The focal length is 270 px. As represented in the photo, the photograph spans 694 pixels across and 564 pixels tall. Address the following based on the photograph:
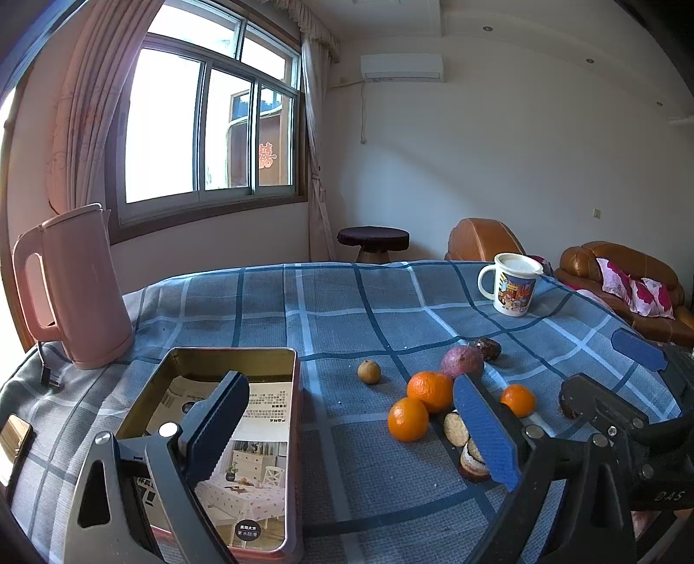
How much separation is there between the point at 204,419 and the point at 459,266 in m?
0.53

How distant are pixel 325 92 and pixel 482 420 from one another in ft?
9.61

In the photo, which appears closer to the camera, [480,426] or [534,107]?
[480,426]

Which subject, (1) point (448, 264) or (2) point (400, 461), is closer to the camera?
(2) point (400, 461)

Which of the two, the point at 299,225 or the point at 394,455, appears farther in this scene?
the point at 299,225

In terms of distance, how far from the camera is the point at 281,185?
2088 mm

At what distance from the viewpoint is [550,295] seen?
42.6cm

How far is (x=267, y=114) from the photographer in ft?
5.70

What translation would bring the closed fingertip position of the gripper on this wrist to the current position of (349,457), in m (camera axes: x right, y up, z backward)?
(0.001, -0.094, -0.060)

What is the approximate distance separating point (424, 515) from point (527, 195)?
2.73 m

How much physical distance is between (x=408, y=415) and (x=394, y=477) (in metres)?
0.05

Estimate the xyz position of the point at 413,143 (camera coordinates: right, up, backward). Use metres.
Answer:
(0.609, 1.477, -2.173)

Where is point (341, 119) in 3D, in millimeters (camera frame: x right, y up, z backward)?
(-84, 1819, -2262)

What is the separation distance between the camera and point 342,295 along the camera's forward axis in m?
0.44

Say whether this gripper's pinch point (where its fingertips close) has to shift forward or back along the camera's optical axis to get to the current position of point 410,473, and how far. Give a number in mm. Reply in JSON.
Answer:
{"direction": "forward", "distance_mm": 45}

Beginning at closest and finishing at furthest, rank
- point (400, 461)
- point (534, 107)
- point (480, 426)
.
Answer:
point (480, 426), point (400, 461), point (534, 107)

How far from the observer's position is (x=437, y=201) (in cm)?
233.0

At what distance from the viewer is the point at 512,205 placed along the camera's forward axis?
2.09 m

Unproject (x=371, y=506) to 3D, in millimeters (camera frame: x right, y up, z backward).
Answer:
(16, -148, -148)

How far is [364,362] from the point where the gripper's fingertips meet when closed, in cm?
16.1

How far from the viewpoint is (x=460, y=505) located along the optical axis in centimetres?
14.1

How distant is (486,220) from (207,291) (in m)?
1.56

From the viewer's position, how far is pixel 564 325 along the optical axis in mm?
355

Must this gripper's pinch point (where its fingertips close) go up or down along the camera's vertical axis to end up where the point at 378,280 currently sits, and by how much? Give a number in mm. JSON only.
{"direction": "up", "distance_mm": 68}

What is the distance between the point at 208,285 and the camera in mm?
417

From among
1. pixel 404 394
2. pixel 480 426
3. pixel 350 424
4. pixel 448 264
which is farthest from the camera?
pixel 448 264

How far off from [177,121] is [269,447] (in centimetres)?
158.7
